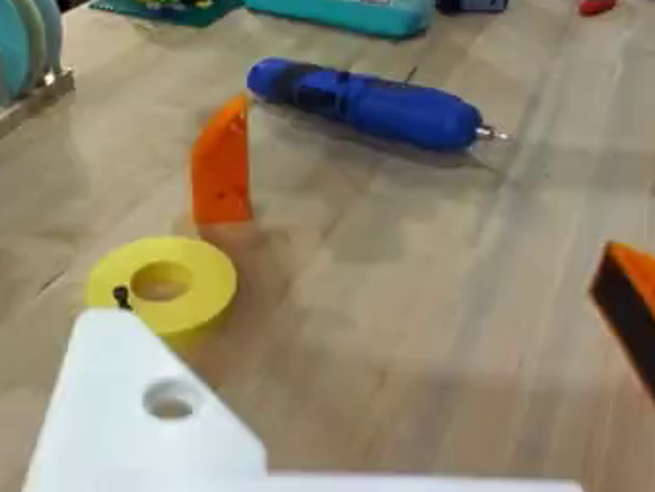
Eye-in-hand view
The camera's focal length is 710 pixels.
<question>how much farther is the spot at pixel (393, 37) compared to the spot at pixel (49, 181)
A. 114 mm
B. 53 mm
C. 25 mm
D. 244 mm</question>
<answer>D.</answer>
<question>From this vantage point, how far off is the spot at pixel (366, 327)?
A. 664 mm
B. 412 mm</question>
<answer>B.</answer>
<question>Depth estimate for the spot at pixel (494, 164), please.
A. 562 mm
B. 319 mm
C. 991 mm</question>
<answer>A.</answer>
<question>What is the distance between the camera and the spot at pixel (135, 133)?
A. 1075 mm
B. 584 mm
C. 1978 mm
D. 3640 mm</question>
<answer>B.</answer>
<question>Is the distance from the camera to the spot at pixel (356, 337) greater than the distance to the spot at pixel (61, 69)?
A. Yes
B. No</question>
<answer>B.</answer>
